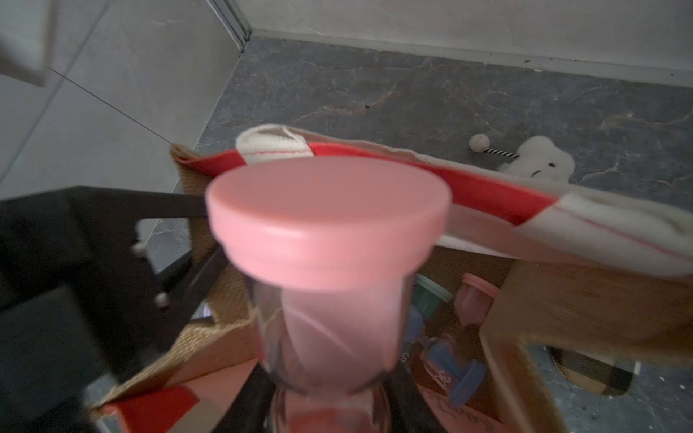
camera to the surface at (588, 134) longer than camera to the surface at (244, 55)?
No.
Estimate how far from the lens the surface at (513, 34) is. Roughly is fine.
Approx. 31 cm.
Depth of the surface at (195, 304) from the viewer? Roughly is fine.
Approx. 12 cm.
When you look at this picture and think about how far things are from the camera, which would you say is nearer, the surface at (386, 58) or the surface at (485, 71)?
The surface at (485, 71).
